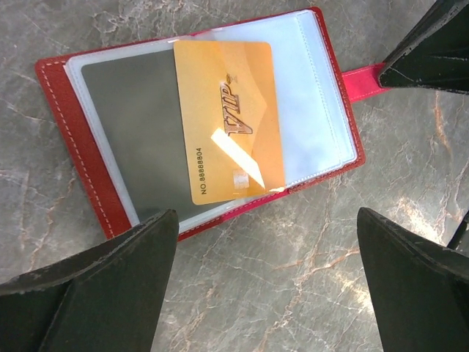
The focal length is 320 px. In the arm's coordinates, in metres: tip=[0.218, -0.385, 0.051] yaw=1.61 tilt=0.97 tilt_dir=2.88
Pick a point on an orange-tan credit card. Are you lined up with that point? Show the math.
Orange-tan credit card: at (225, 69)
Going straight down, the gripper lands at: (242, 211)
Offset right in the image ≈ -0.012 m
Offset up in the image ≈ 0.078 m
Image right, in the arm's axes = (cos(yaw), sin(yaw)) = (cos(1.61), sin(1.61)) = (-0.039, 0.999)
Image up, in the arm's axes = (-sin(yaw), cos(yaw)) = (-0.999, -0.039)
Move = offset right × image right + offset up × image up = -0.012 × (-0.039, 0.999) + 0.078 × (-0.999, -0.039) = (-0.077, -0.015) m
Goal = tip + move = (0.218, -0.385) + (-0.077, -0.015) = (0.141, -0.400) m
Distance to move = √((-0.077)² + (-0.015)²) = 0.078 m
Lined up (within 0.02 m)? 0.078 ≥ 0.02, so no
